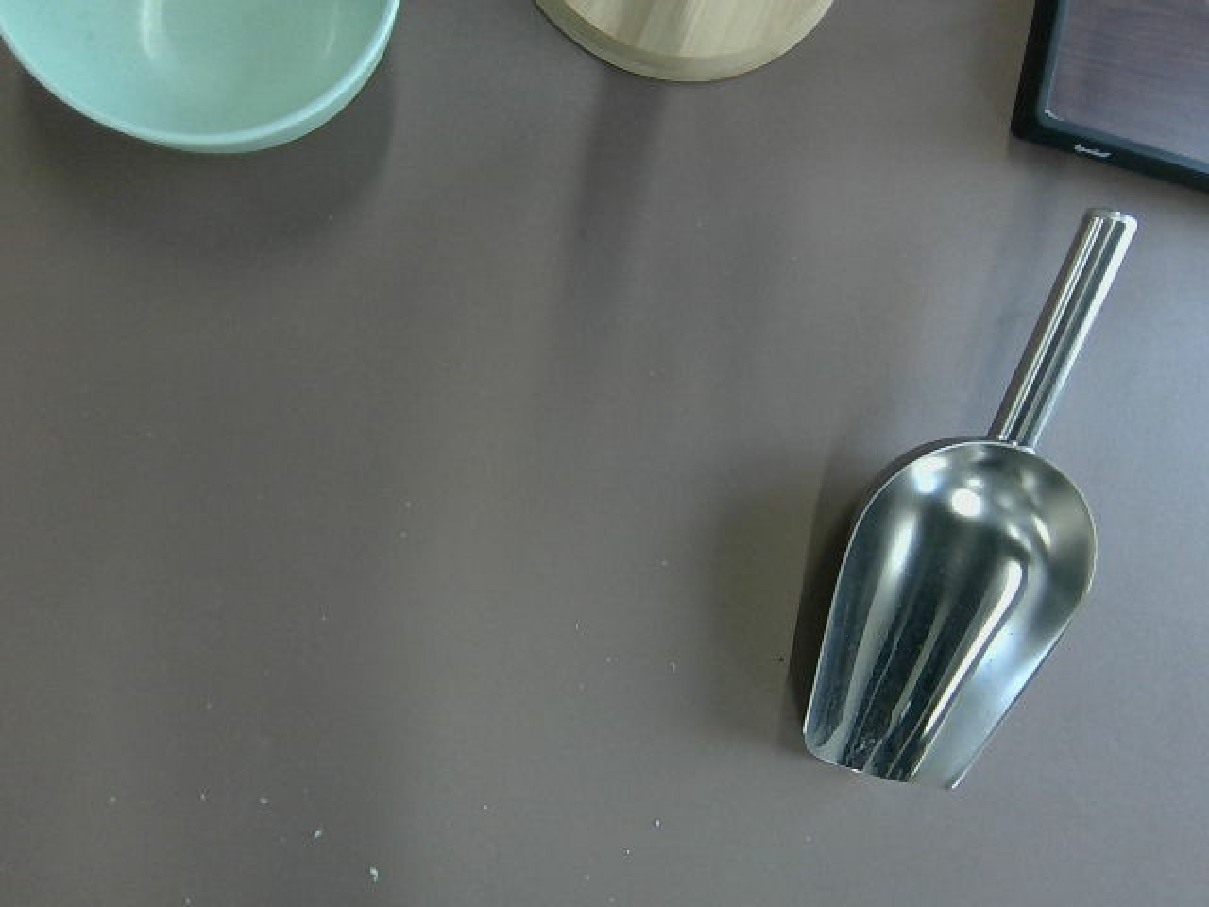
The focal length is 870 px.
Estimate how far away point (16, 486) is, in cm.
32.6
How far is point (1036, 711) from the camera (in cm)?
38.0
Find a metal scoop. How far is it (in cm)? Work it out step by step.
Location: (968, 565)
Endpoints: (916, 451), (1093, 560)
Apparent size = √((1093 - 916)² + (560 - 451)²) = 208 px
Real size ≈ 8.2 cm
Depth = focal length · real size / apparent size = 870 · 8.2 / 208 = 34.3 cm
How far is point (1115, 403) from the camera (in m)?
0.39
